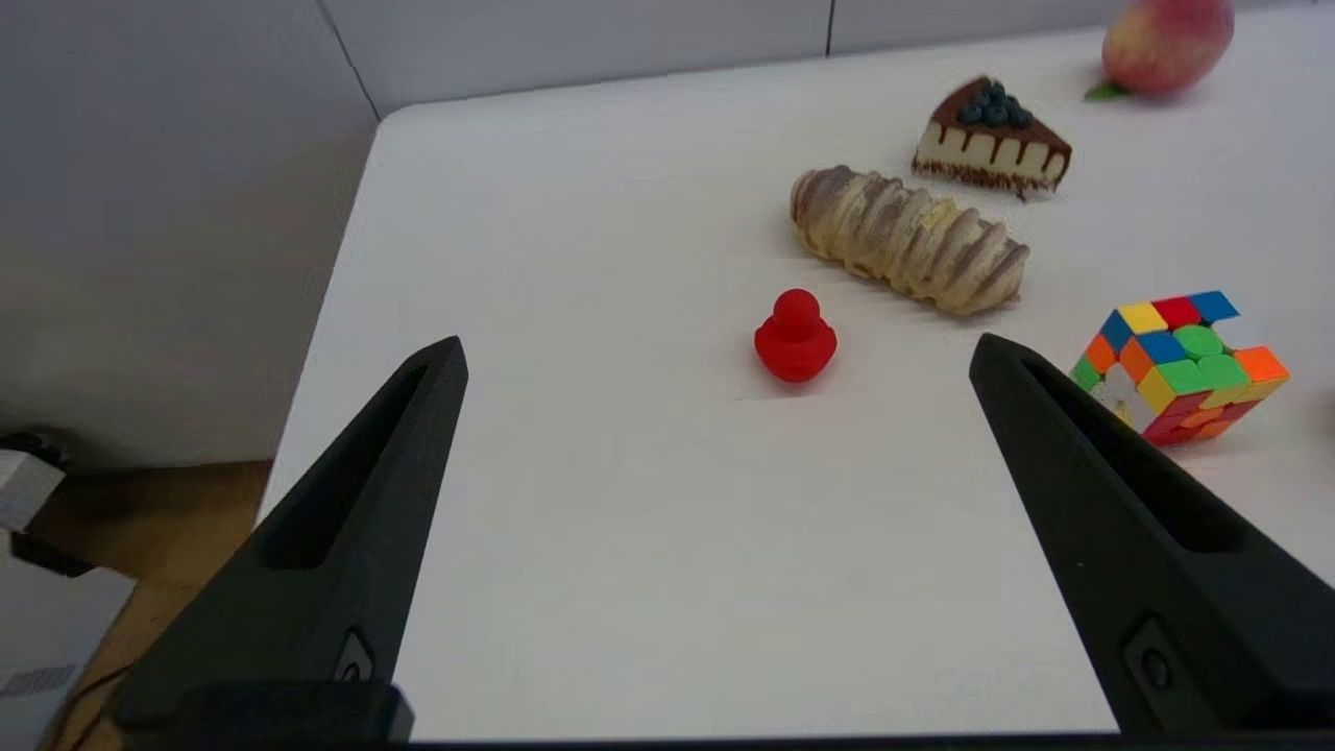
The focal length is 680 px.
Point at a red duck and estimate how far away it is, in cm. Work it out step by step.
Position in the image: (796, 337)
Edge pixels: (773, 376), (819, 305)
Apparent size = sqrt((819 - 773)^2 + (376 - 305)^2) = 85 px
True size: about 4.7 cm
Depth = focal length * true size / apparent size = 680 * 4.7 / 85 = 37.6 cm
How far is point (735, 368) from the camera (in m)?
0.401
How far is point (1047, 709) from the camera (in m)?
0.286
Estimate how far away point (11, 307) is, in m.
0.747
